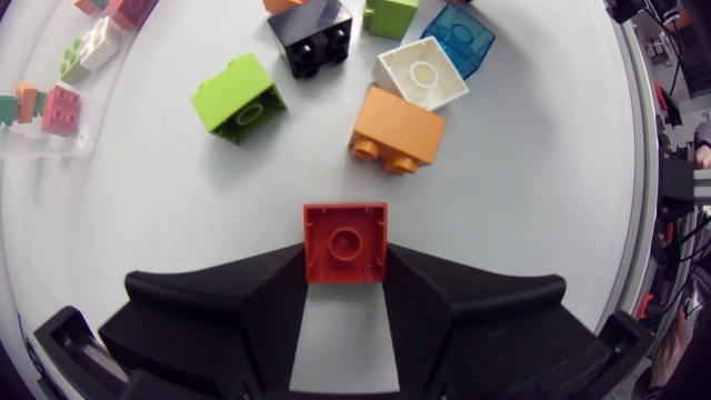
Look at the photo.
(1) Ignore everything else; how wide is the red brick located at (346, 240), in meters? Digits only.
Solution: 0.030
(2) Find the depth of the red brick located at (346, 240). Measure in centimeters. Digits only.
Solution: 9.0
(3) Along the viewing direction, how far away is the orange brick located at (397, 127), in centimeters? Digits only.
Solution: 8.7
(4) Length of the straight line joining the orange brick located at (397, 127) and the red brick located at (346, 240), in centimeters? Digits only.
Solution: 4.5
